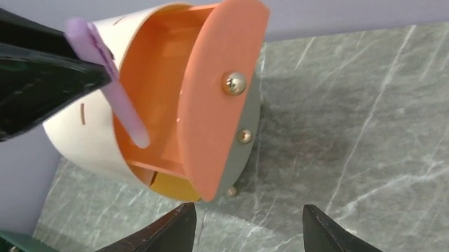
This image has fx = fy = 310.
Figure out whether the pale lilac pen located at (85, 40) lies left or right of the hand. left
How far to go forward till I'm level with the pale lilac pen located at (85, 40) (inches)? Roughly 4.5 in ahead of the tips.
